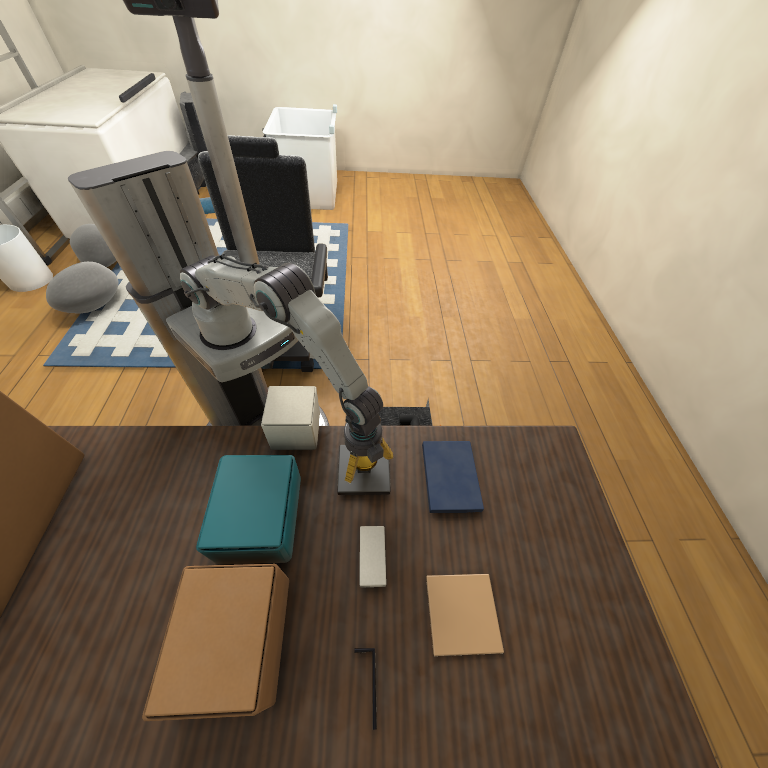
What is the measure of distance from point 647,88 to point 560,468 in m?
2.676

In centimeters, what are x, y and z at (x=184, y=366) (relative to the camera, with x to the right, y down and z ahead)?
(-66.3, -5.8, 118.6)

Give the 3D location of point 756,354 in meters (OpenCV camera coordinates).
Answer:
(1.681, -0.133, 1.608)

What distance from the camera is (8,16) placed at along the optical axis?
8.817 feet

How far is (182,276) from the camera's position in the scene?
0.835 metres

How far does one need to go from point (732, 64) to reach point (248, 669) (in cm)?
300.0

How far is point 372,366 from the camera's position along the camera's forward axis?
219.7 centimetres

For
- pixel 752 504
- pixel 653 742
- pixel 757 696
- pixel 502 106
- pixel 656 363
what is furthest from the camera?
pixel 502 106

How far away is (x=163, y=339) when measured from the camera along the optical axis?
3.562 feet

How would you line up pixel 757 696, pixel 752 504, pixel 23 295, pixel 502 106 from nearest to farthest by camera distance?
pixel 757 696 → pixel 752 504 → pixel 23 295 → pixel 502 106

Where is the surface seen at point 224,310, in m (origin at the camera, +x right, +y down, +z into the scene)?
(-0.410, -0.189, 0.915)

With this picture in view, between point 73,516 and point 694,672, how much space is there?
2141mm

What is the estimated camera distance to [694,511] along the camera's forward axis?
1743mm

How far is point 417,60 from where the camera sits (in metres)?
3.204

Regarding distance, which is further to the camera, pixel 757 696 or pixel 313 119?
pixel 313 119

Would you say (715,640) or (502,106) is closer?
(715,640)

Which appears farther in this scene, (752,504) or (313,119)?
(313,119)

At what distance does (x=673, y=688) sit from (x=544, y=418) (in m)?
1.402

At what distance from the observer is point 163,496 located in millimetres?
916

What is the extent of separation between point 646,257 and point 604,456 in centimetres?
131.1

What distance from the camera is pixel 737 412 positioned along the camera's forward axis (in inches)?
66.44

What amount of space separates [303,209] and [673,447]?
237.1cm

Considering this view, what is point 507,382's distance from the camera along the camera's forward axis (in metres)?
2.180
